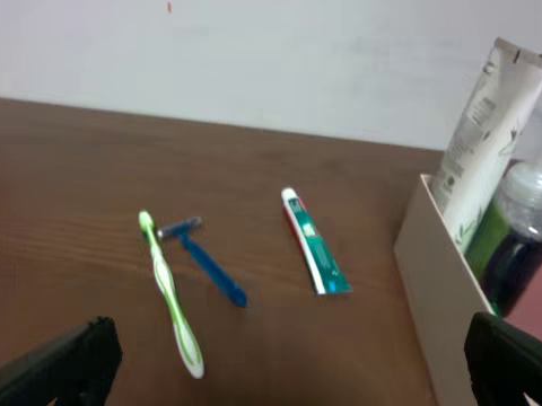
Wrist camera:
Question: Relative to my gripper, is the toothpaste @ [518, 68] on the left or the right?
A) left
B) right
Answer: B) right

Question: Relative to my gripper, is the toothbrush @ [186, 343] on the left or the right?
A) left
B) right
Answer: A) left

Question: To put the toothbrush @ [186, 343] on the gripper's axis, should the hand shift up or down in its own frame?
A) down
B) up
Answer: A) down

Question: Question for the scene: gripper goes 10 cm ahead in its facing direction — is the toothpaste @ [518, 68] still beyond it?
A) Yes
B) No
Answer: A) Yes

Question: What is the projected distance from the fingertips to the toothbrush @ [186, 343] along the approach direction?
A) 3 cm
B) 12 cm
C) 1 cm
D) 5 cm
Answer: B) 12 cm

